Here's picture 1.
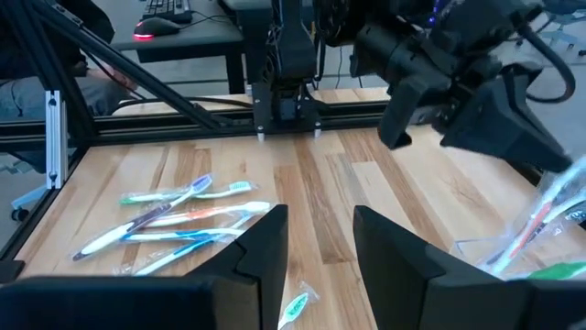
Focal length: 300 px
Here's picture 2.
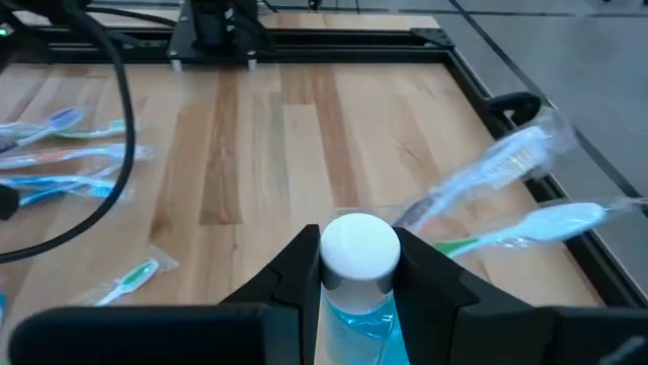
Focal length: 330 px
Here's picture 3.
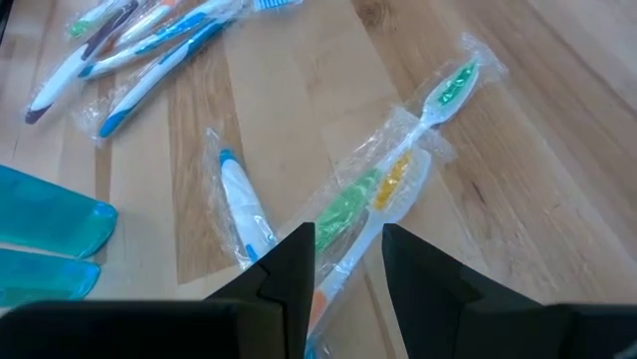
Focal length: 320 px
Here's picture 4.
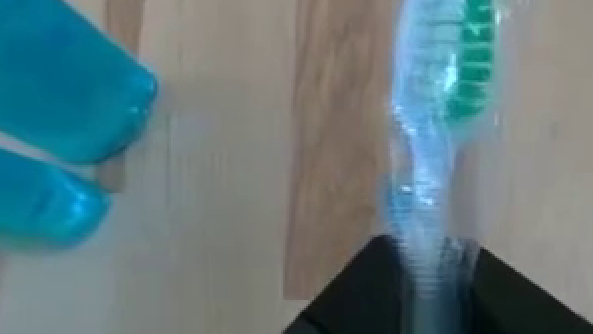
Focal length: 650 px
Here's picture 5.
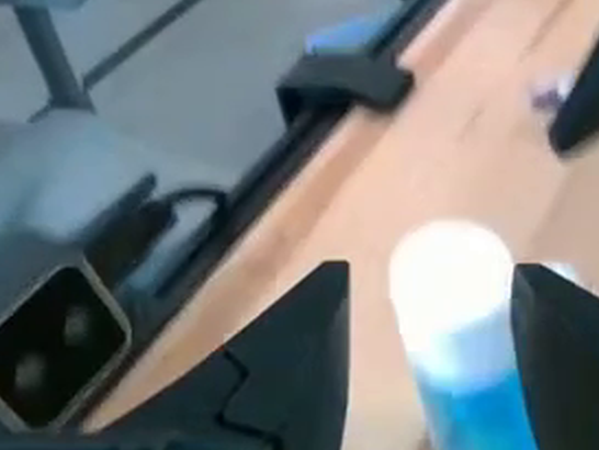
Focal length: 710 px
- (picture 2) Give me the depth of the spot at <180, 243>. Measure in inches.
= 11.7
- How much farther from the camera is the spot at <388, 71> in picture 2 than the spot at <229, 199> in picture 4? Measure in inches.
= 13.8
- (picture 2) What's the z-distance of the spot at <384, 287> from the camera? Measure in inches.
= 3.5
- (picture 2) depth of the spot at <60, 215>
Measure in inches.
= 12.0
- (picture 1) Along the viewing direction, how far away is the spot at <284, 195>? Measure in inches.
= 17.4
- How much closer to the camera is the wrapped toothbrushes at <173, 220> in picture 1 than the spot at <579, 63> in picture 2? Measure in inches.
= 83.9
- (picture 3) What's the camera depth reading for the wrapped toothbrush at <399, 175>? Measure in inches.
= 5.7
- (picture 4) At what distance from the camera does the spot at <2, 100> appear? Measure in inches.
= 5.3
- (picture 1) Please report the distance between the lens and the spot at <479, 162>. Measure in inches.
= 20.0
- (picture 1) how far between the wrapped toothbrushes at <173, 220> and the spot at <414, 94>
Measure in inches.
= 12.8
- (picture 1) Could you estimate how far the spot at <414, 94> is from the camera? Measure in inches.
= 7.7
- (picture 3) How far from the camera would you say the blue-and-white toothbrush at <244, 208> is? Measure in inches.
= 6.1
